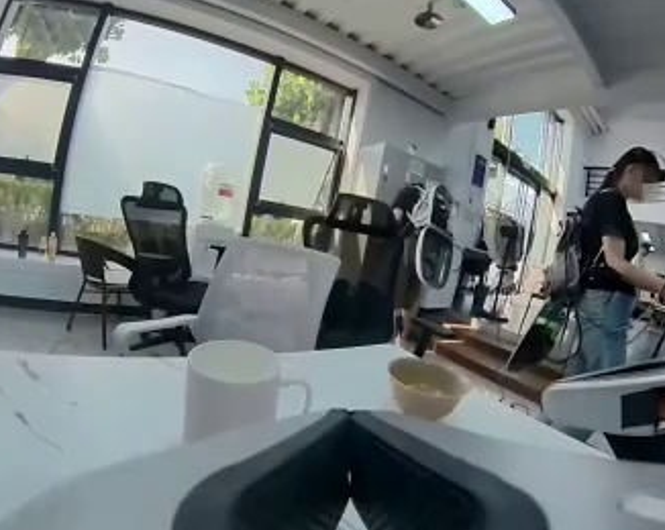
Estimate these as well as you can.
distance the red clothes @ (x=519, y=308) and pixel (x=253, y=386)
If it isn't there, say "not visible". not visible
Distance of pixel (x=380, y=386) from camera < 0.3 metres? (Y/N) N
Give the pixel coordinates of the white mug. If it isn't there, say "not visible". (x=239, y=390)
